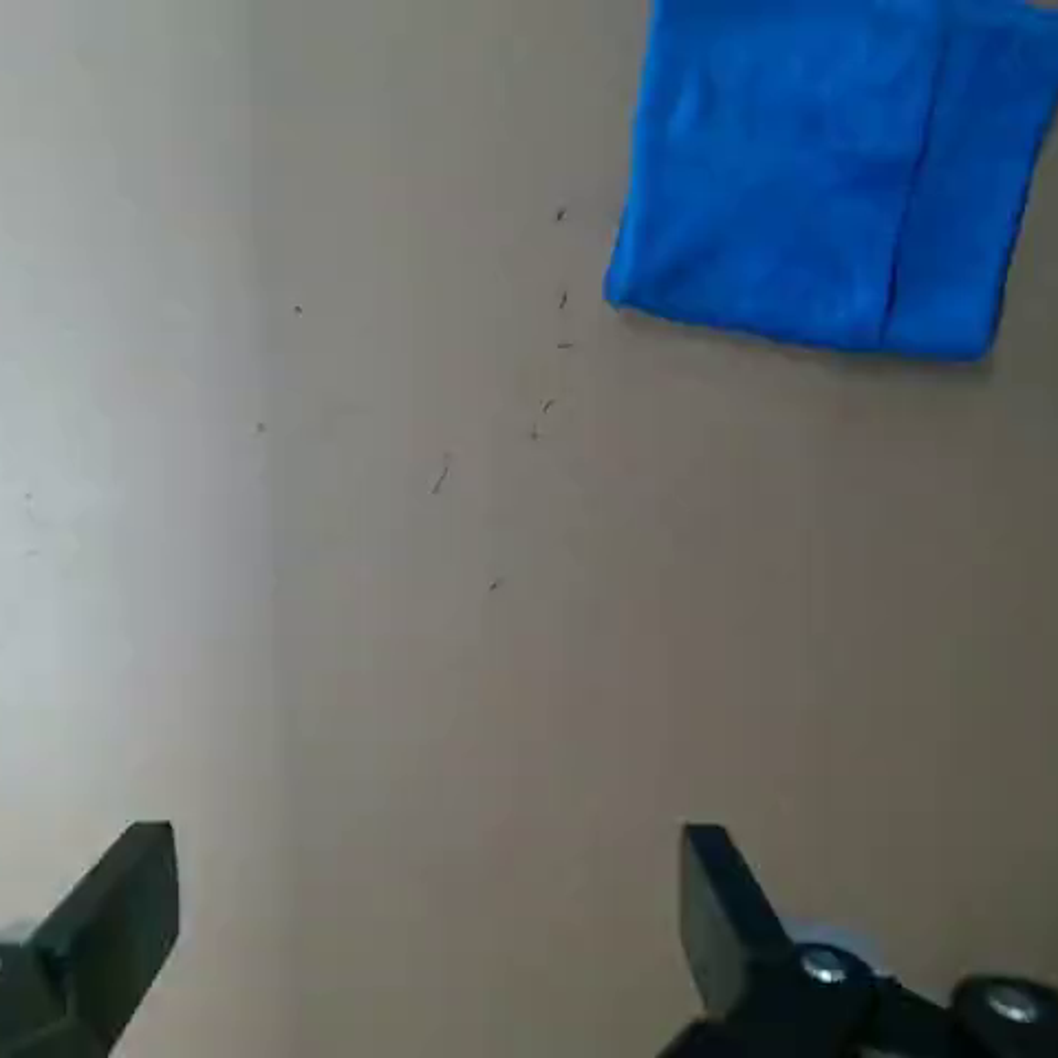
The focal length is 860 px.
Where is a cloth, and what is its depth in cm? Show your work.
Location: (834, 164)
Edge pixels: (634, 124), (1025, 191)
Size in the image = sqrt((1025 - 634)^2 + (191 - 124)^2) = 397 px
Physical size ≈ 17.1 cm
Depth = focal length * physical size / size in the image = 860 * 17.1 / 397 = 37.0 cm
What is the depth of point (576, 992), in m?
0.47
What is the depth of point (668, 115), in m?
0.35
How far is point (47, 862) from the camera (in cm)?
44.6
